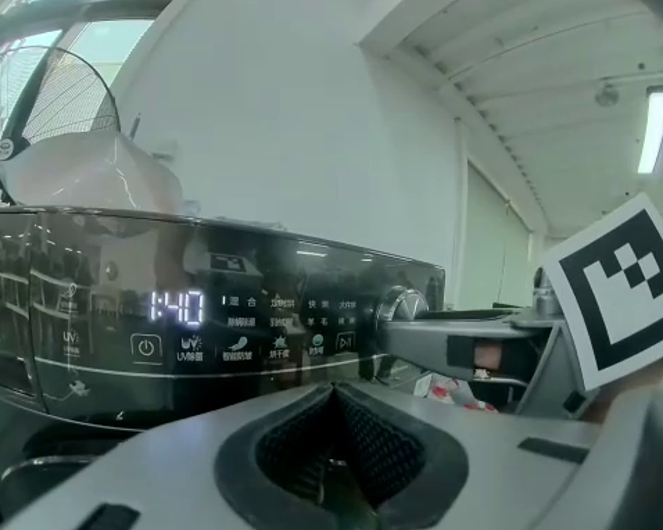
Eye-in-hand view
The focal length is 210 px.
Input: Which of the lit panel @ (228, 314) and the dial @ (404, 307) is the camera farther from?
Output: dial
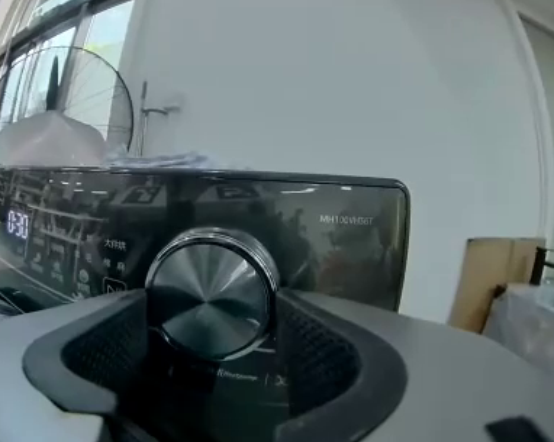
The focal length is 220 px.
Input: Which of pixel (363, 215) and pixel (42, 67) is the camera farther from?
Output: pixel (42, 67)
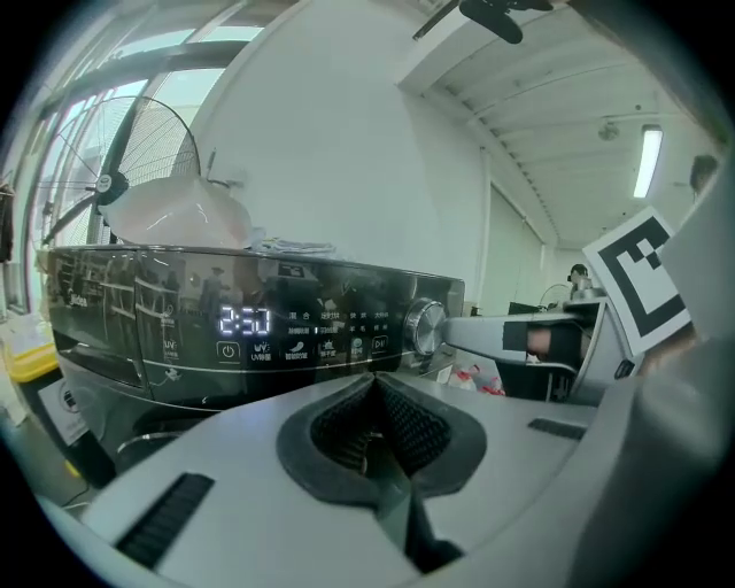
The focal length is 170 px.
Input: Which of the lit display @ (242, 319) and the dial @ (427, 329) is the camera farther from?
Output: dial
